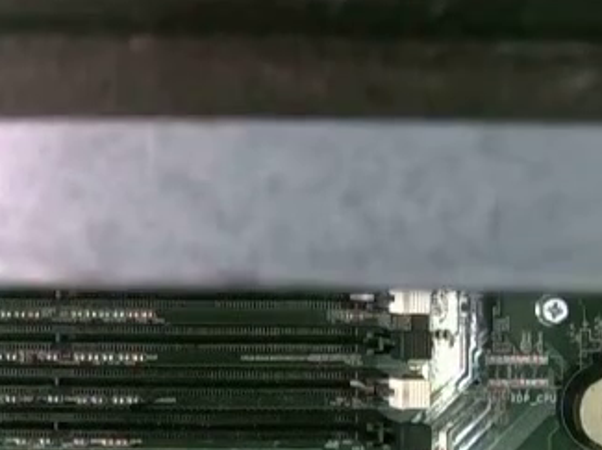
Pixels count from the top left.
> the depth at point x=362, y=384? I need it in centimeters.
17.6 cm or so.
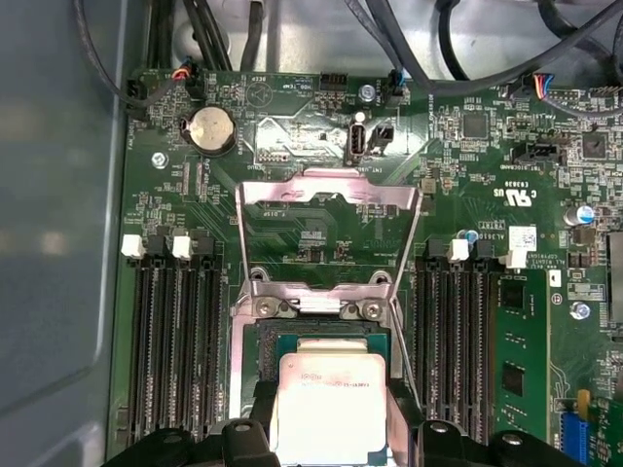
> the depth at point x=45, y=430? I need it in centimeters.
13.0 cm or so.
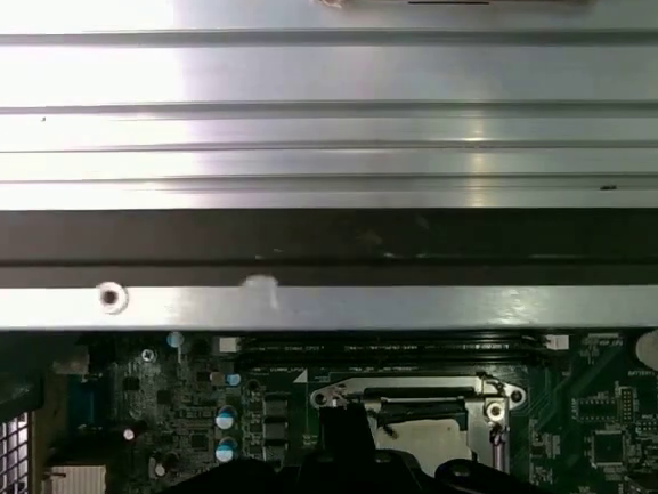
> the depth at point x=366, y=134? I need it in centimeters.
24.7 cm or so.
